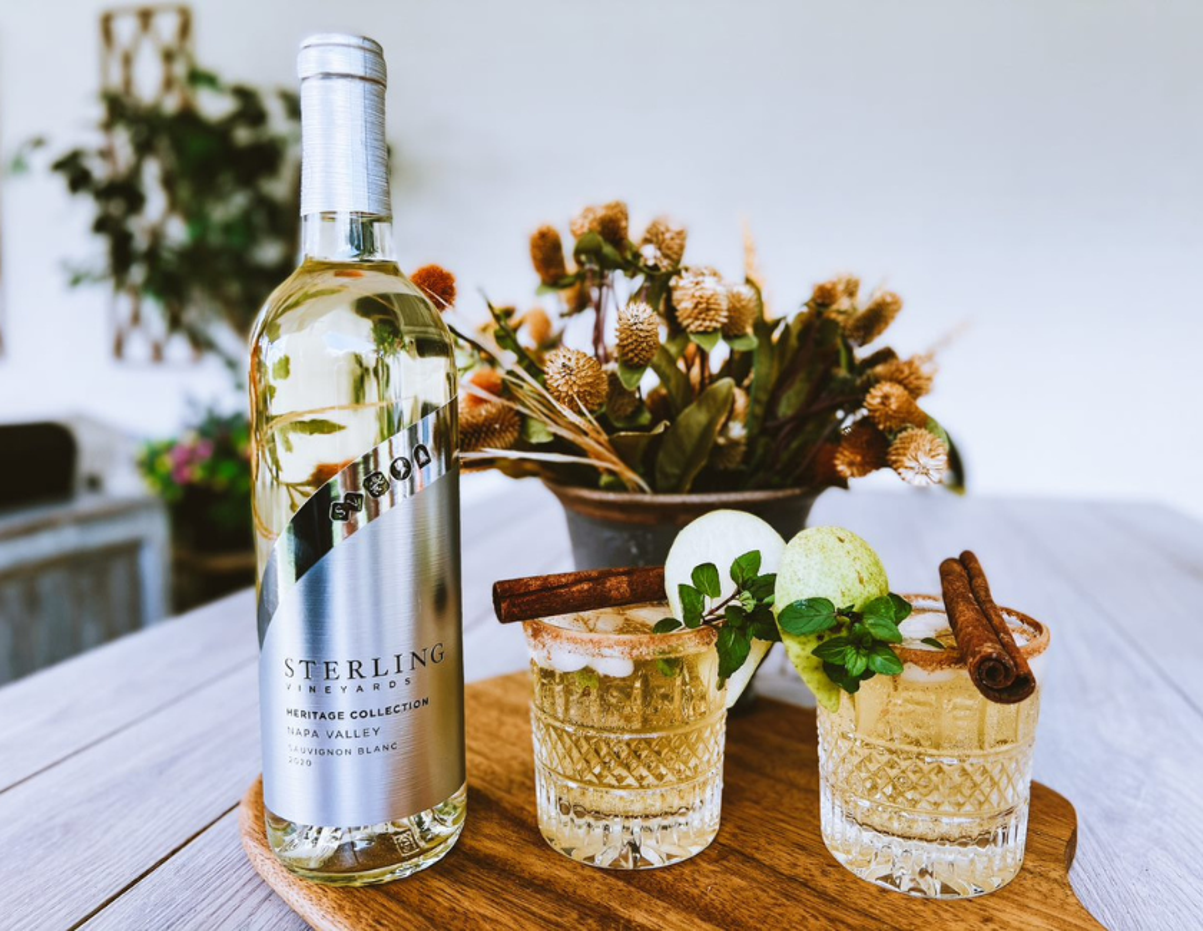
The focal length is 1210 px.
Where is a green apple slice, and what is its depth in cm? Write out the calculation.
Pixel: (722, 553)
Edge pixels: (716, 512), (733, 703)
Apparent span = √((733 − 716)² + (703 − 512)²) = 192 px
True span ≈ 7.3 cm
Distance from the camera = focal length × true span / apparent span = 1210 × 7.3 / 192 = 46.0 cm
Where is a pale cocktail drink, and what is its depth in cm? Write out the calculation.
Pixel: (930, 768)
Edge pixels: (910, 891), (938, 602)
Apparent span = √((938 − 910)² + (891 − 602)²) = 290 px
True span ≈ 10.5 cm
Distance from the camera = focal length × true span / apparent span = 1210 × 10.5 / 290 = 43.8 cm
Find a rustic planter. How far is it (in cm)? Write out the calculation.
Pixel: (659, 522)
Edge pixels: (570, 530), (814, 502)
Apparent span = √((814 − 570)² + (530 − 502)²) = 246 px
True span ≈ 11.0 cm
Distance from the camera = focal length × true span / apparent span = 1210 × 11.0 / 246 = 54.1 cm
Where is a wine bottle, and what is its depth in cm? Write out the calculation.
Pixel: (358, 516)
Edge pixels: (341, 40), (364, 883)
Apparent span = √((364 − 341)² + (883 − 40)²) = 843 px
True span ≈ 30.2 cm
Distance from the camera = focal length × true span / apparent span = 1210 × 30.2 / 843 = 43.3 cm
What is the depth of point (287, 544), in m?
0.43
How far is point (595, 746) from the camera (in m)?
0.46
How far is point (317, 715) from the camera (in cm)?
43.1
